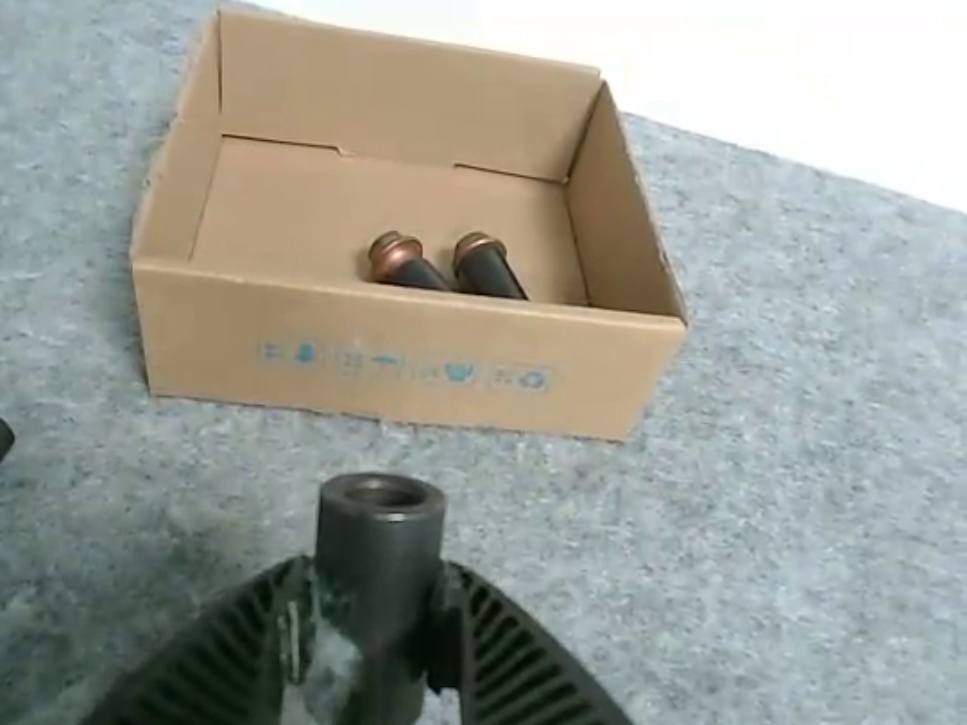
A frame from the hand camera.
Looking through the camera, the black sleeve is about 117 mm away.
For the cardboard box, the width is 154 mm.
The camera is separated from the cardboard box by 231 mm.
